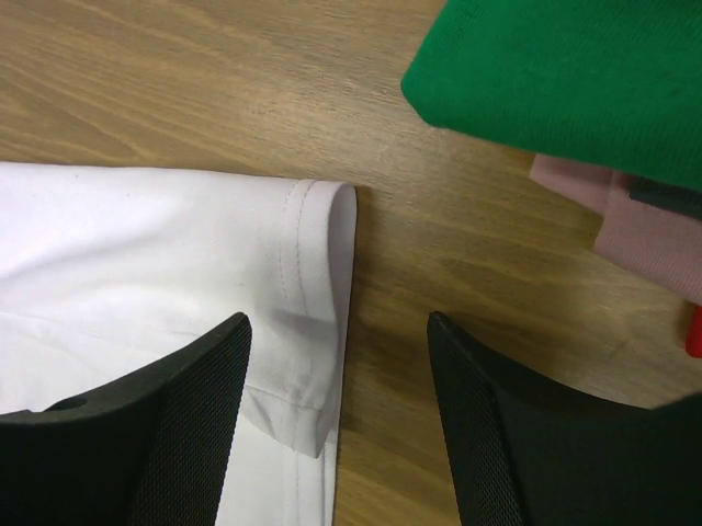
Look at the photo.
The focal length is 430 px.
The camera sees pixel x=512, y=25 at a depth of 7.1 centimetres.
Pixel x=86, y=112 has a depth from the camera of 20.1 centimetres.
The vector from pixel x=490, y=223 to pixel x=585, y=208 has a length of 2.8 centimetres.
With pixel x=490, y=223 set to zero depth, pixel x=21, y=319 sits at 10.0 centimetres.
